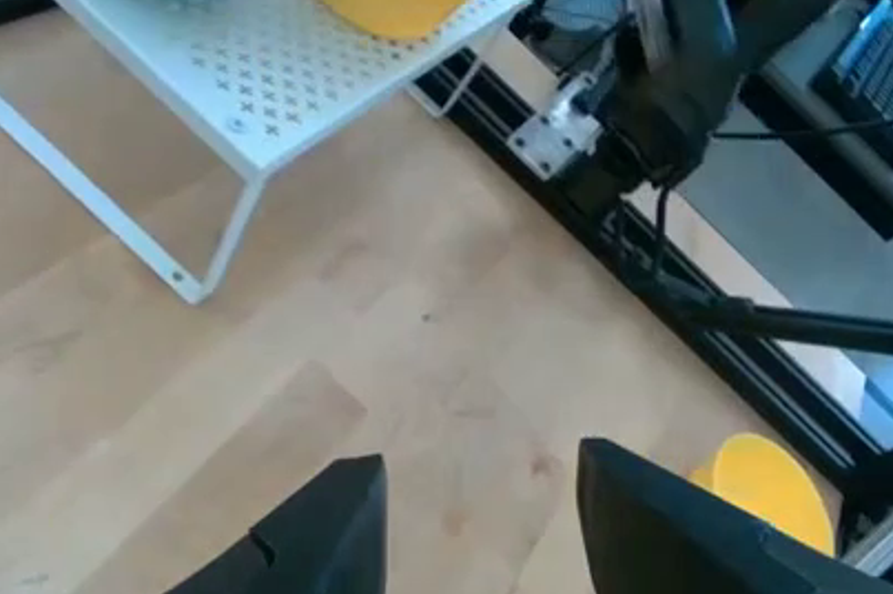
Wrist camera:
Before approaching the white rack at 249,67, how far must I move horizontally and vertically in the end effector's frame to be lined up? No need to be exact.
Shift 9 centimeters to the left and 6 centimeters up.

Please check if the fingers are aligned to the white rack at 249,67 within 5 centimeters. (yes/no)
no

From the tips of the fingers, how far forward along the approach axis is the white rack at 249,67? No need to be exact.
Close to 28 centimeters.

